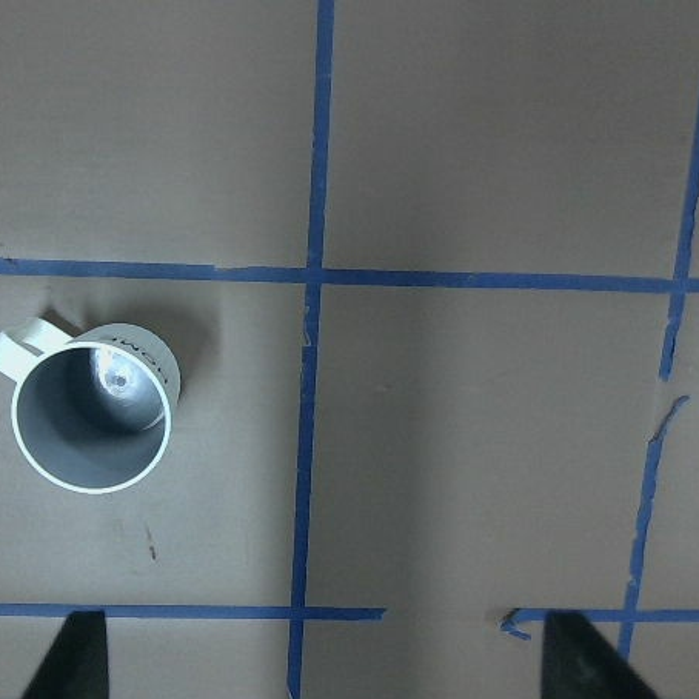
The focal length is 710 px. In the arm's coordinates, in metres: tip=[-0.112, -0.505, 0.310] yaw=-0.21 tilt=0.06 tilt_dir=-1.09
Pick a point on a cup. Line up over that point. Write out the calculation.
Cup: pixel (94, 413)
Where the gripper would land: (269, 386)
Gap right in the picture: about -0.114 m
Gap up in the picture: about -0.015 m
Picture right, in the arm's axes = (cos(yaw), sin(yaw)) = (cos(-0.21), sin(-0.21)) = (0.978, -0.208)
Picture up, in the arm's axes = (-sin(yaw), cos(yaw)) = (0.208, 0.978)
Move = gap right * picture right + gap up * picture up = -0.114 * (0.978, -0.208) + (-0.015) * (0.208, 0.978) = (-0.115, 0.009) m
Goal = tip + move = (-0.112, -0.505) + (-0.115, 0.009) = (-0.227, -0.496) m
Distance to move = sqrt((-0.115)^2 + 0.009^2) = 0.115 m
Lined up before the move (within 0.02 m)? 0.115 >= 0.02, so no
